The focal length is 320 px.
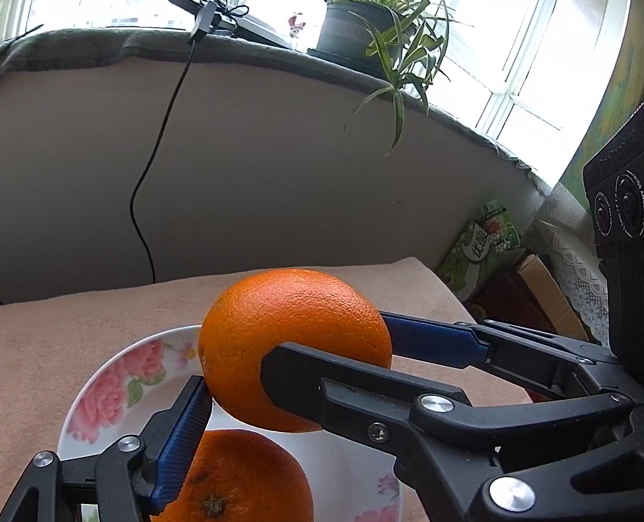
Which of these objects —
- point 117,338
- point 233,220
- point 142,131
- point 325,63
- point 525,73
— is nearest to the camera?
point 117,338

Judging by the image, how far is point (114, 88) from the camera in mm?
221

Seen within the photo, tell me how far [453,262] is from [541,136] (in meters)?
1.414

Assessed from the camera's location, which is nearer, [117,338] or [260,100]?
[117,338]

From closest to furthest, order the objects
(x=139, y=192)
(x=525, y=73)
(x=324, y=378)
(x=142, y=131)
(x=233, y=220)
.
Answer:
(x=324, y=378) < (x=142, y=131) < (x=139, y=192) < (x=233, y=220) < (x=525, y=73)

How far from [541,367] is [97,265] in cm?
42.3

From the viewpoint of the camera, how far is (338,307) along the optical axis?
10.2 cm

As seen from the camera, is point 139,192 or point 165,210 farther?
point 165,210

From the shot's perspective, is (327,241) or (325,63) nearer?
(325,63)

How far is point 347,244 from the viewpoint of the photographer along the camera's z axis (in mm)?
551

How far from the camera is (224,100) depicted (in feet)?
0.961

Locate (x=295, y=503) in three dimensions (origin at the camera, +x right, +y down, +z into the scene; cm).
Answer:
(-0.9, 9.3, 9.6)

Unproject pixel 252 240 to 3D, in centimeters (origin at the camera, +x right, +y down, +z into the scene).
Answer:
(-9.6, -2.9, 43.3)

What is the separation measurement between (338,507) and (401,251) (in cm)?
57.2

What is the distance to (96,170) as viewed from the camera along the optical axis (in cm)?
25.6

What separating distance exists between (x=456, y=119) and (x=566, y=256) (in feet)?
2.472

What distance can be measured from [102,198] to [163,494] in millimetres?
323

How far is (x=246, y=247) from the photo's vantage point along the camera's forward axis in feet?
1.425

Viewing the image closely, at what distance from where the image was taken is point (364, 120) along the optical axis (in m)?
0.400

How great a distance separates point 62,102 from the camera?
0.194 m

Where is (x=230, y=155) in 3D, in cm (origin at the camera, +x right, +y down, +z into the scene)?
(-10.1, -12.2, 33.8)

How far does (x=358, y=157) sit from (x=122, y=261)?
1.132 ft

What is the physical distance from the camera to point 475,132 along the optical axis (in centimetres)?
51.8
